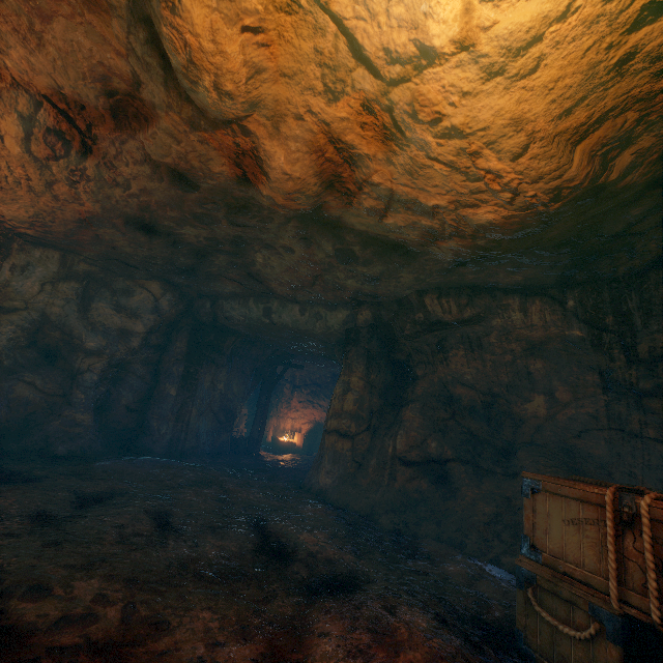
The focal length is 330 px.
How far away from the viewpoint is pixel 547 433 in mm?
7367

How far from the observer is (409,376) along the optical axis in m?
9.15

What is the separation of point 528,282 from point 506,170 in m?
3.92

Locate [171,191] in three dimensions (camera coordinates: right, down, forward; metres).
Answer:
(-2.49, -2.18, 5.15)

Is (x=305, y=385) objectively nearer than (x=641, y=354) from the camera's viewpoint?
No

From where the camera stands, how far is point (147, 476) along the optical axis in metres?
7.36

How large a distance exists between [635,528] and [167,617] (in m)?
4.07

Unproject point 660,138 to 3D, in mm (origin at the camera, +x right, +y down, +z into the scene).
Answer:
(3165, -1859, 3189)

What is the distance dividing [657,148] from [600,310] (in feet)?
11.1

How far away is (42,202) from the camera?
5570mm

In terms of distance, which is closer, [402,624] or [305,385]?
[402,624]

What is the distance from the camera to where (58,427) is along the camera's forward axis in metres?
8.37

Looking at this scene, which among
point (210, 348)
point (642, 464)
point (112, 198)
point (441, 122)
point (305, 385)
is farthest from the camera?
point (305, 385)

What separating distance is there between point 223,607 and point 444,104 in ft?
16.5

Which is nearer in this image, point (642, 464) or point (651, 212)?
point (651, 212)

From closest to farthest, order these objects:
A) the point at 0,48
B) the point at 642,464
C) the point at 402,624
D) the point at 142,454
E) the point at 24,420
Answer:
the point at 402,624
the point at 0,48
the point at 642,464
the point at 24,420
the point at 142,454

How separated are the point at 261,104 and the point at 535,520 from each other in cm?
521

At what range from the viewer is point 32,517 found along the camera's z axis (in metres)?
4.17

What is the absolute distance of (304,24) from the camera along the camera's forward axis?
108 inches

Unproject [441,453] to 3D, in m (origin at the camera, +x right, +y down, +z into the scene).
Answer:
(2.52, 2.78, 7.57)

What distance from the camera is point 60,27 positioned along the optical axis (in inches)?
127

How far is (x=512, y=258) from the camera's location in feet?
18.7

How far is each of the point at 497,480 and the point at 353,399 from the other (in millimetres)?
3637
